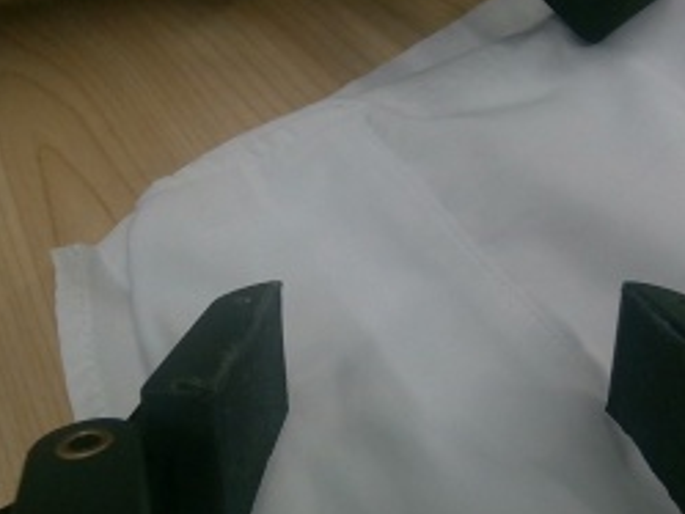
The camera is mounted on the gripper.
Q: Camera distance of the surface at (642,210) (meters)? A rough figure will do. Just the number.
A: 0.13
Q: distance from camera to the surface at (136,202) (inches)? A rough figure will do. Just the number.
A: 6
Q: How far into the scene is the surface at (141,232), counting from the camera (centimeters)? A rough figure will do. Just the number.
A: 14
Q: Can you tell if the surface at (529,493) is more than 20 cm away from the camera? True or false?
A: False
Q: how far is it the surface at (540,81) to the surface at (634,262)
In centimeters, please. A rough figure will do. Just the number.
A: 6
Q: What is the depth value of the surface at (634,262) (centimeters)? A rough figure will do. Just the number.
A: 12
